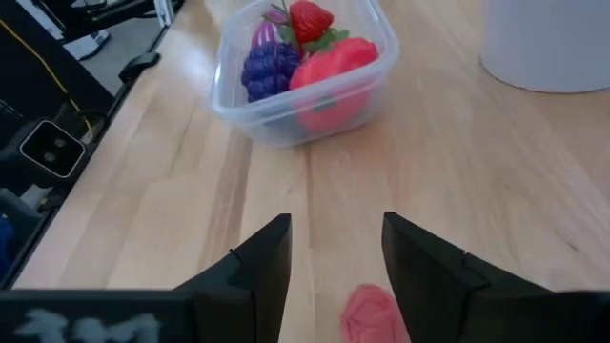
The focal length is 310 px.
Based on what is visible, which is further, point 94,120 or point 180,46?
point 180,46

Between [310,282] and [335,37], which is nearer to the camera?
[310,282]

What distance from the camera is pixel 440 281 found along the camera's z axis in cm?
6.7

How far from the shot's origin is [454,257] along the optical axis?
7.0 cm

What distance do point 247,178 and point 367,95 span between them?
10.0 centimetres

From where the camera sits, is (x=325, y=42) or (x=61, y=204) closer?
(x=325, y=42)

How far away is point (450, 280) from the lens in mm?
63

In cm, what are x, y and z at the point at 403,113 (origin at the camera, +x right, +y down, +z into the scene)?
(6.7, -4.1, 21.3)

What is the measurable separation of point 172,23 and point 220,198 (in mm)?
431

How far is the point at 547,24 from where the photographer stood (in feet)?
0.528

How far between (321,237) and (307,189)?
0.121 feet

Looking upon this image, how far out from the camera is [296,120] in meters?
0.197

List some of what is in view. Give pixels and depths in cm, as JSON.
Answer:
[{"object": "loose pink fruit", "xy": [370, 312], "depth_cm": 13.8}]

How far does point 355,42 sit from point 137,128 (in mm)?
244

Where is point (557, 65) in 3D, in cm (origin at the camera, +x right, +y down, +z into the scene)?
(14.2, -6.1, 17.3)

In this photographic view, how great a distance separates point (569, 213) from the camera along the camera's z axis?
0.139 meters

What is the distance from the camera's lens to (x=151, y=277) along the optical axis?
7.55 inches

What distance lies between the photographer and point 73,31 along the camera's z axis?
0.616 metres
